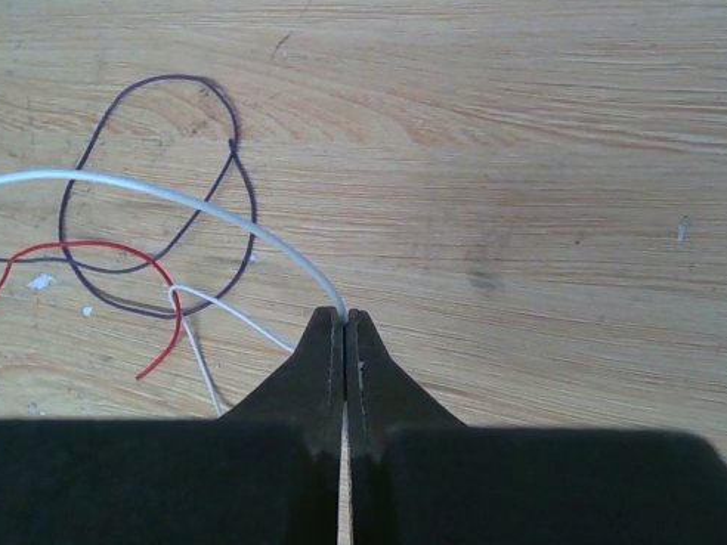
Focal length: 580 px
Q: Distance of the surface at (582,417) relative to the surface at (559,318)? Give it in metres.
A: 0.037
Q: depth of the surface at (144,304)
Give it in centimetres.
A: 27.7
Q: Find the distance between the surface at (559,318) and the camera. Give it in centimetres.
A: 22.1
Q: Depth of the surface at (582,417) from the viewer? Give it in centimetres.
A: 21.3
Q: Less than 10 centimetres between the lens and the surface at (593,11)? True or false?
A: False.
